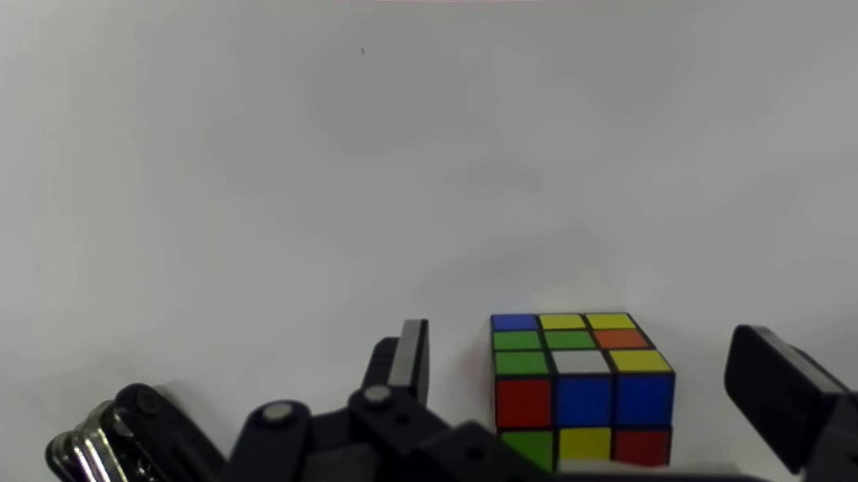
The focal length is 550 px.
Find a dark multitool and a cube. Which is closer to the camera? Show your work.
Dark multitool: pixel (148, 470), depth ≈ 20.8 cm
Cube: pixel (584, 391), depth ≈ 16.1 cm
Compare the depths: 16.1 < 20.8
Closer to the camera: cube
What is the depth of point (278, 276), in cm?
20.7
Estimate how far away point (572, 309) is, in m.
0.209
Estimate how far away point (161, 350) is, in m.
0.216
